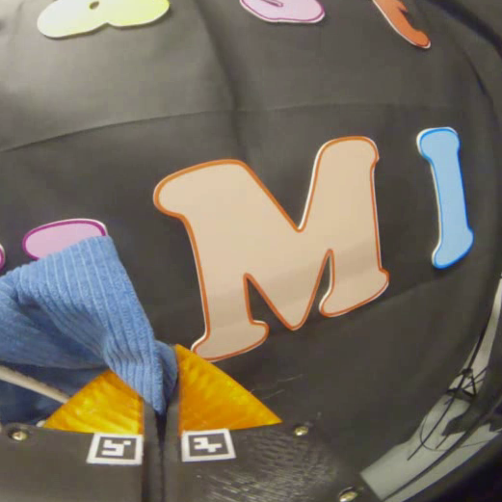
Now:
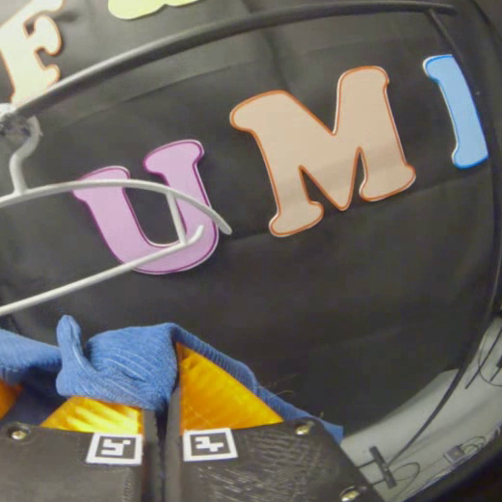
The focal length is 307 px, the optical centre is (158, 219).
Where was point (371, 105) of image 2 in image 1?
[352, 189]
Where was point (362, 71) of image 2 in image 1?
[348, 143]
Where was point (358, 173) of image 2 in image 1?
[322, 283]
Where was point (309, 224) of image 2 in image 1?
[247, 347]
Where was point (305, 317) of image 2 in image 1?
hidden
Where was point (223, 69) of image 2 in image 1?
[158, 120]
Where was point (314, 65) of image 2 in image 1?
[286, 126]
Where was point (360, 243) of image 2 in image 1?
[308, 360]
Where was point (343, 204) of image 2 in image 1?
[296, 323]
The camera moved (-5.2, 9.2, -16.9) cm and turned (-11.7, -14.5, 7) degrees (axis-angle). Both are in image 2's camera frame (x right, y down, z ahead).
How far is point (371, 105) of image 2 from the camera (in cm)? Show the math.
In image 1: (352, 189)
Lens distortion: too large to triangulate
Depth ≈ 45.5 cm
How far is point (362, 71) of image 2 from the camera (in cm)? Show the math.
In image 1: (348, 143)
Lens distortion: too large to triangulate
Depth ≈ 44.0 cm
